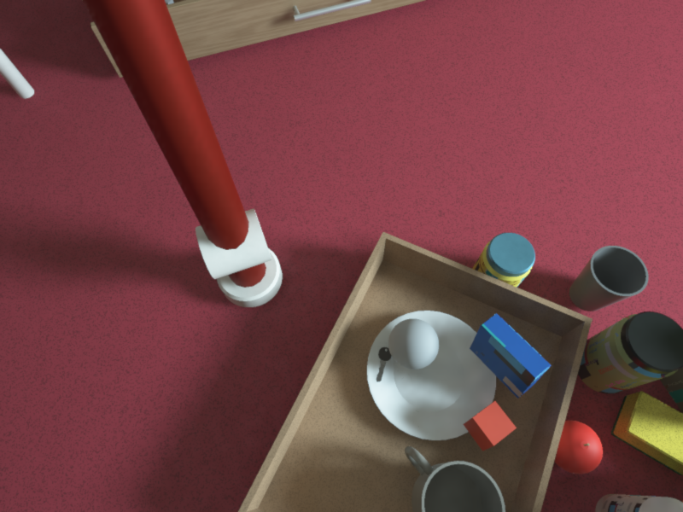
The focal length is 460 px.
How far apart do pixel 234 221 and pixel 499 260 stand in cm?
34.8

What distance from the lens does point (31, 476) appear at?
0.597m

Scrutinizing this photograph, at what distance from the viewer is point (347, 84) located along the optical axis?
894 millimetres

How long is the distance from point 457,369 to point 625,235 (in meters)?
0.365

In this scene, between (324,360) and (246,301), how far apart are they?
15.6cm

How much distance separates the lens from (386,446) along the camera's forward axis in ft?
1.979

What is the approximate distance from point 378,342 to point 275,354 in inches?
5.93

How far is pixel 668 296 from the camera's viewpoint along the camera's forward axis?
691mm

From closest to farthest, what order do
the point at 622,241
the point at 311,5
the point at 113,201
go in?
the point at 622,241 < the point at 113,201 < the point at 311,5

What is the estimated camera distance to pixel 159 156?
32.43 inches

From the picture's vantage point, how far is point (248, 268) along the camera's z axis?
0.621 m

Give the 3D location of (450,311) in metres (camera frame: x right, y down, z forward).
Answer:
(0.163, 0.083, 0.683)

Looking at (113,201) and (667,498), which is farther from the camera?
(113,201)

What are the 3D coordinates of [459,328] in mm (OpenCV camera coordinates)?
(169, 104, 653)

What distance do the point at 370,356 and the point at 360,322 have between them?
6.0 cm

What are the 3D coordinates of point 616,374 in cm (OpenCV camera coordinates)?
(33.7, 14.5, 56.1)

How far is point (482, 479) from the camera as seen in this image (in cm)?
53.1

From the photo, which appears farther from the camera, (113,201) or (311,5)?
(311,5)

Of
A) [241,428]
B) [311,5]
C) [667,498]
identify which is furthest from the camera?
[311,5]

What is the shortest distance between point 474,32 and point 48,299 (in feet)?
3.071

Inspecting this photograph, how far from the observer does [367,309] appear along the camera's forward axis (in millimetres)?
687

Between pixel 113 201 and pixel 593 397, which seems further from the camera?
pixel 113 201

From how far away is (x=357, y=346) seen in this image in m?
0.663
